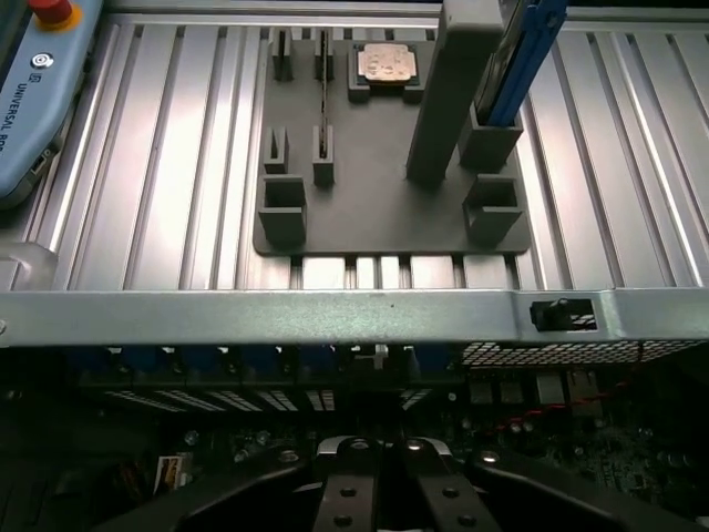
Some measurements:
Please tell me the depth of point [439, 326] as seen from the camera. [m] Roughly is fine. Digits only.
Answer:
0.13
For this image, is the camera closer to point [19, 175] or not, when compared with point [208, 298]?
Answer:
nope
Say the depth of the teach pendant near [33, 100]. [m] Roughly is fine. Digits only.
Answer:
0.33
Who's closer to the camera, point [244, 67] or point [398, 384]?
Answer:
point [398, 384]
